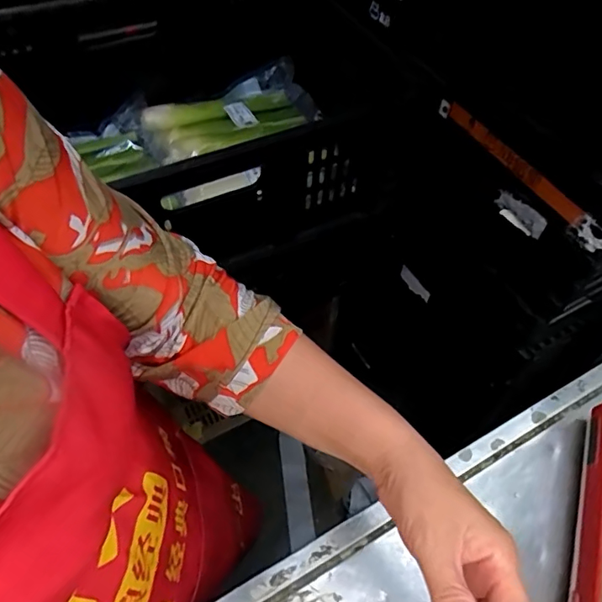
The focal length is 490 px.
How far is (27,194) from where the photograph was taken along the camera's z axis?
0.24 meters

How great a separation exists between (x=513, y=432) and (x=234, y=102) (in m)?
0.67

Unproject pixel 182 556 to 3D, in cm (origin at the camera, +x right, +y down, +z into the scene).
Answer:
(-9.7, 20.9, 40.5)

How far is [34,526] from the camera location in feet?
0.73

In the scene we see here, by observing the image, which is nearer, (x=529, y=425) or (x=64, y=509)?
(x=64, y=509)

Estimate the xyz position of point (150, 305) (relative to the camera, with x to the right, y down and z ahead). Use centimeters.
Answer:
(-10.0, 0.3, 32.6)

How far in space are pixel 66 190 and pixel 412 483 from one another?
0.26 metres

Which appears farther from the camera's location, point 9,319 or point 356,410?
point 356,410

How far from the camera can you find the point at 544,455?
1.676 ft

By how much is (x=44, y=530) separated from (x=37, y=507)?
0.01m

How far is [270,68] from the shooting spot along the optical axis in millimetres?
857

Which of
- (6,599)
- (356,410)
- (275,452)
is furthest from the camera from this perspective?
(275,452)

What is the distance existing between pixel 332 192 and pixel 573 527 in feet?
1.53

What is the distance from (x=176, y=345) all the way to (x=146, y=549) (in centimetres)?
14.8

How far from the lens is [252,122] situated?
83.9 centimetres

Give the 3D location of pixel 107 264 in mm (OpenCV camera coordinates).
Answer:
(-110, -21, 280)

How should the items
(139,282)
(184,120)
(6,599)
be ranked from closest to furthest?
(6,599) < (139,282) < (184,120)

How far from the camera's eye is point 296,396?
0.34 metres

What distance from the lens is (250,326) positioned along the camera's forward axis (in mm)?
346

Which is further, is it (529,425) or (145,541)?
(529,425)

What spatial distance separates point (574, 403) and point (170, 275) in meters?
0.44

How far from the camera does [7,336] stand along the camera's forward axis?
0.725ft

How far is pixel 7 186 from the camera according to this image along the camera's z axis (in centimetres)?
22.5
